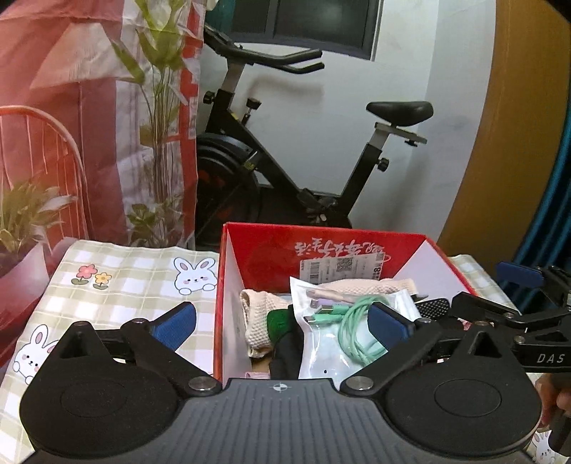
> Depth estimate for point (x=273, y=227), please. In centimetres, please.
around 33.3 centimetres
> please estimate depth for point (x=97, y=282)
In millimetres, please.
around 361 millimetres
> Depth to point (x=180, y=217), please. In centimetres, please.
around 87.9 centimetres
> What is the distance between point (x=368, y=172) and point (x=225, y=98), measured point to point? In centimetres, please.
around 60.0 centimetres
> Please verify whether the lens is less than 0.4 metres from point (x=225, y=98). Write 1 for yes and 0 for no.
0
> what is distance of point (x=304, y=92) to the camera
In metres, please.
around 1.069 metres
